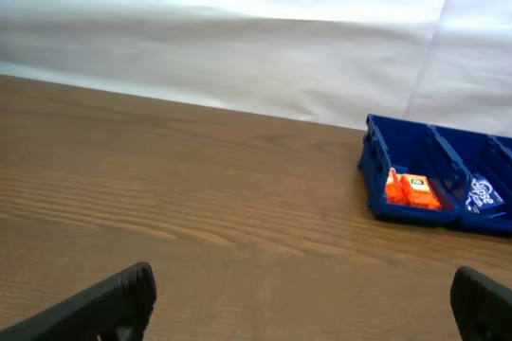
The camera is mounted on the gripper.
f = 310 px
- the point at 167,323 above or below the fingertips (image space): Below.
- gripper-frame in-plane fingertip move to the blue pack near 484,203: 22.2 cm to the right and 13.7 cm down.
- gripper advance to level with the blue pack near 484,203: 27.5 cm.
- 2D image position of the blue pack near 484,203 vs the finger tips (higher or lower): Higher.
